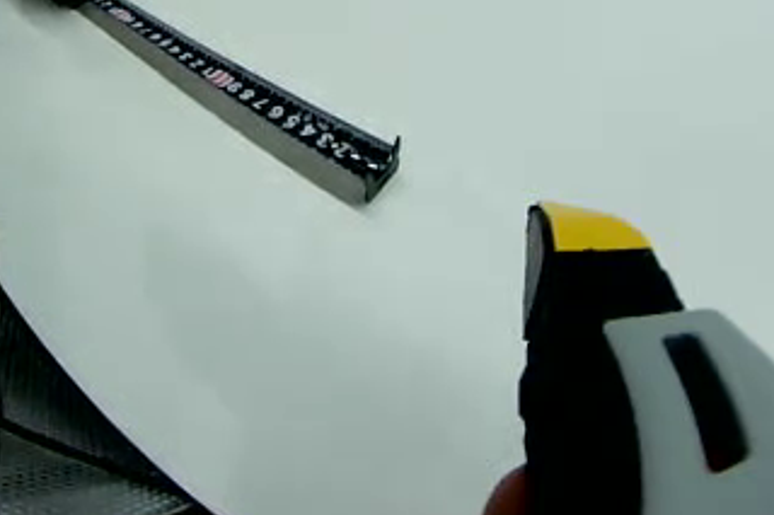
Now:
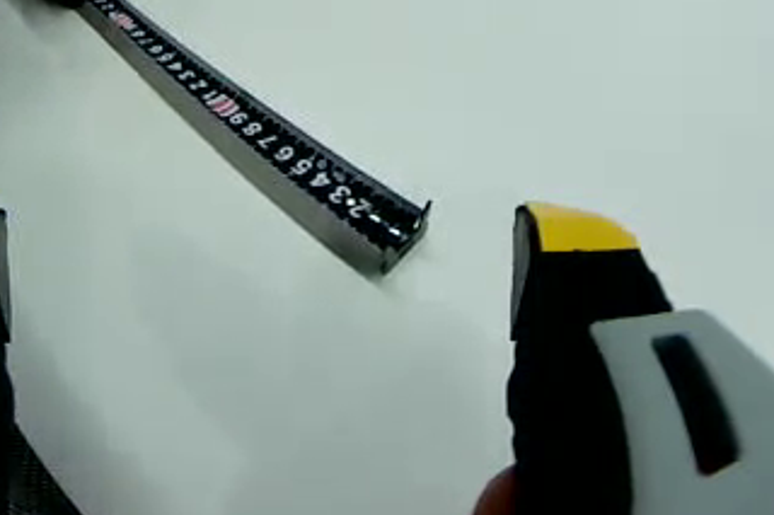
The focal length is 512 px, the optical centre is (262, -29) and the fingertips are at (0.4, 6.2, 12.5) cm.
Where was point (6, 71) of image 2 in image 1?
[17, 67]
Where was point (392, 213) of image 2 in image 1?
[369, 151]
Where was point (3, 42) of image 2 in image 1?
[11, 40]
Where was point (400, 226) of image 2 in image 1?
[378, 161]
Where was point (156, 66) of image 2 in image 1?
[159, 52]
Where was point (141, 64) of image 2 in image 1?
[148, 54]
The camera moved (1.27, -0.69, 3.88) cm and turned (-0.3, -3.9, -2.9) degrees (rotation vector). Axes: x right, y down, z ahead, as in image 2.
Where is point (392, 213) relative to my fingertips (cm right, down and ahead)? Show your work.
Same point in image 1: (369, 151)
Lens distortion: too large to triangulate
Depth by eye ~ 16.2 cm
Right of the camera ~ 4.6 cm
Down from the camera ~ 8.5 cm
From the fingertips = (right, down, depth) - fingertips = (4.6, 8.5, 16.2) - (0.4, 6.2, 12.5) = (4.2, 2.3, 3.7) cm
If I closed now, would that point be between the fingertips? no
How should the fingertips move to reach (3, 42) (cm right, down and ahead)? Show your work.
Same point in image 1: (11, 40)
Lens distortion: large, but it has little effect on this depth
Without the rotation = (11, 40) rotated by (0.3, 3.9, 2.9) degrees = (50, 24)
Disparity in x = 50 - 3 = 47 px
Pixels from centre = 50 - 262 = -212 px
Depth = (focal length * move right - pixels from centre * move ahead) / disparity = (512 * 1.27 - (-212) * 3.88) / 47 = (650.24 - (-822.56)) / 47 = 1472.8 / 47 = 31.3 cm
Right of the camera ~ -17.5 cm
Down from the camera ~ 4.8 cm
From the fingertips = (right, down, depth) - fingertips = (-17.5, 4.8, 31.3) - (0.4, 6.2, 12.5) = (-17.9, -1.4, 18.8) cm
If I closed now, would that point be between the fingertips? no
